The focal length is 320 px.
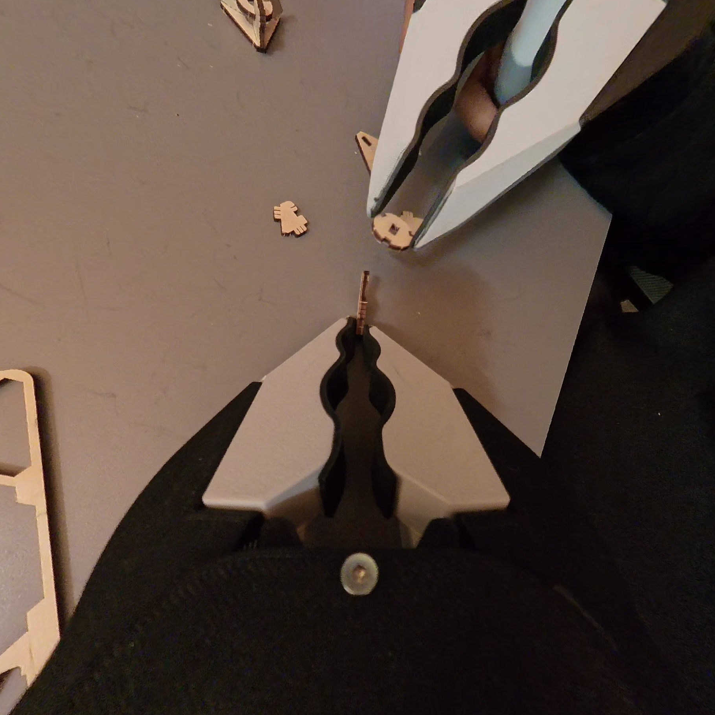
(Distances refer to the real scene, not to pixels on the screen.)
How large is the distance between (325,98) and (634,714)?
0.784ft

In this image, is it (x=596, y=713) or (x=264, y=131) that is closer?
(x=596, y=713)

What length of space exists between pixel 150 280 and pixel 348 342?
82mm

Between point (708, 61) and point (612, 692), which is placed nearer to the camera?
point (612, 692)

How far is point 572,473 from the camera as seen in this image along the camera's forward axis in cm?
17.6

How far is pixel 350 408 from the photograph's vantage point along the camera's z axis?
0.474 ft

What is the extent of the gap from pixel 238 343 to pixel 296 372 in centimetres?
4.5

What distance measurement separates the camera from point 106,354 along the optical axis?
11.6cm

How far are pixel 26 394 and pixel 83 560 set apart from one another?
0.055 m

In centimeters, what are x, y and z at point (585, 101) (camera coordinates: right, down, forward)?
(7.5, -8.4, 10.2)

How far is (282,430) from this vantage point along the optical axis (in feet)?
0.267

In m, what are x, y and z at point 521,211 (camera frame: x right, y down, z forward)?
(0.116, -0.102, 0.220)

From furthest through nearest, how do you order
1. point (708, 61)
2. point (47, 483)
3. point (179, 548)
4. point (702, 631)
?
point (708, 61)
point (702, 631)
point (47, 483)
point (179, 548)

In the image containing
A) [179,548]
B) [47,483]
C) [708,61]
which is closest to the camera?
[179,548]

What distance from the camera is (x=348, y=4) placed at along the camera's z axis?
200 mm

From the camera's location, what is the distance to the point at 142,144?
0.448 ft

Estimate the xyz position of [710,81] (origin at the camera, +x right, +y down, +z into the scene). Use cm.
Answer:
(22.1, -17.2, 19.3)

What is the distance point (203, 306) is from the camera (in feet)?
0.432

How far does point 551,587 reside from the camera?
51 millimetres

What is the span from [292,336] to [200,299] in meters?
0.039

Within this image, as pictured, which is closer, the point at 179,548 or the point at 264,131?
the point at 179,548

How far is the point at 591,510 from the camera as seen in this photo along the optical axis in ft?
0.540

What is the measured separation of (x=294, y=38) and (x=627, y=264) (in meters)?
0.371
